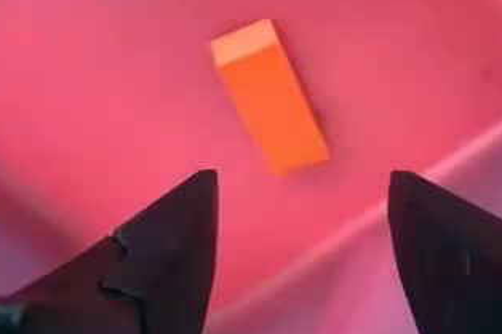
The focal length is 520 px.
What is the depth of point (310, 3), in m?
0.157
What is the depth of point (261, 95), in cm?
16.2
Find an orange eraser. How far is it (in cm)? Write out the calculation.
Position in the image: (250, 55)
Edge pixels: (238, 30), (299, 166)
Size in the image = √((299 − 238)² + (166 − 30)²) = 149 px
True size ≈ 4.9 cm
Depth = focal length × true size / size in the image = 520 × 4.9 / 149 = 17.1 cm
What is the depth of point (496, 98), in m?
0.169
